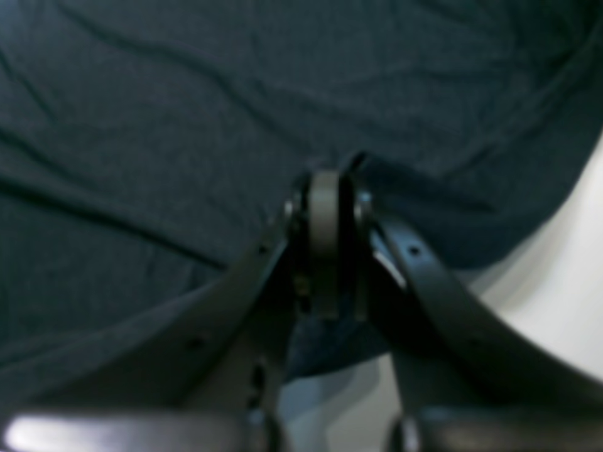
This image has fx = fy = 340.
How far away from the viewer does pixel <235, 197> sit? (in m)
About 0.194 m from the camera.
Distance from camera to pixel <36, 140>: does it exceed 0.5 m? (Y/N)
N
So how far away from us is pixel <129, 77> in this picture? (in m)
0.234 m, roughly.
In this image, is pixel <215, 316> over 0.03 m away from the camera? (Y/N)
Y
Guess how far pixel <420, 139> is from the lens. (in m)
0.196 m from the camera.
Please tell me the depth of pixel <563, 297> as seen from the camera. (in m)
It's about 0.156 m away.
